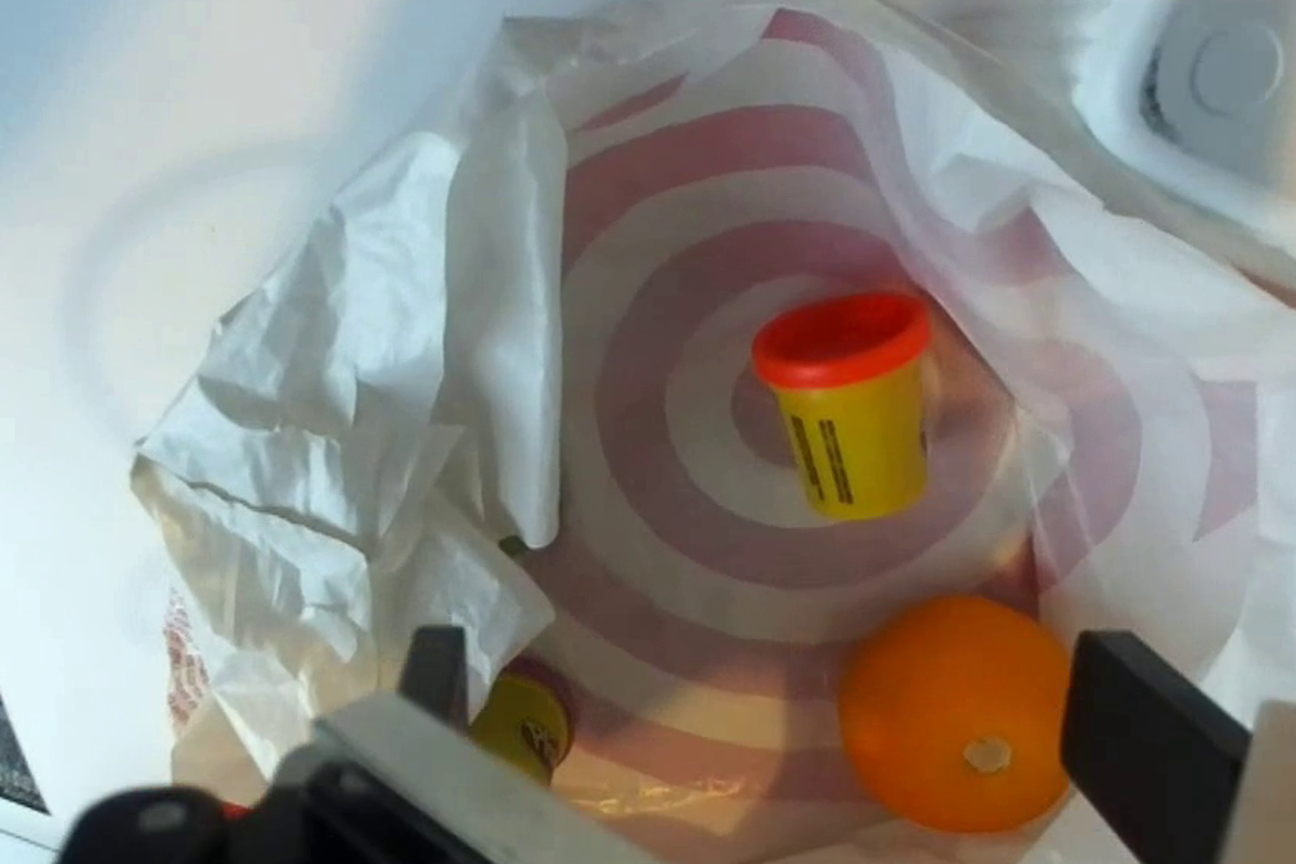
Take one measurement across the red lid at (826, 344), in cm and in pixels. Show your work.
Physical span: about 5.0 cm
Edges: (752, 358), (929, 326)
Span in pixels = sqrt((929 - 752)^2 + (358 - 326)^2) = 180 px
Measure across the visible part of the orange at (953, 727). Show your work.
Physical span: about 7.4 cm
Edges: (952, 830), (955, 596)
Span in pixels = sqrt((955 - 952)^2 + (830 - 596)^2) = 234 px
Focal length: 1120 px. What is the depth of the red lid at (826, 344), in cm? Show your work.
Depth = focal length * physical span / span in pixels = 1120 * 5.0 / 180 = 31.1 cm
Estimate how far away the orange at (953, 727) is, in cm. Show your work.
Depth = focal length * physical span / span in pixels = 1120 * 7.4 / 234 = 35.4 cm
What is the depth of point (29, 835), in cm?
135.2
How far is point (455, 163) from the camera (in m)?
0.258
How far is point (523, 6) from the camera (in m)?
0.318
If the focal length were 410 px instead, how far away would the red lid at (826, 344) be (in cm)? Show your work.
Depth = focal length * physical span / span in pixels = 410 * 5.0 / 180 = 11.4 cm
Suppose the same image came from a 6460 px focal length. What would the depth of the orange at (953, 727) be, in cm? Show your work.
Depth = focal length * physical span / span in pixels = 6460 * 7.4 / 234 = 204.3 cm
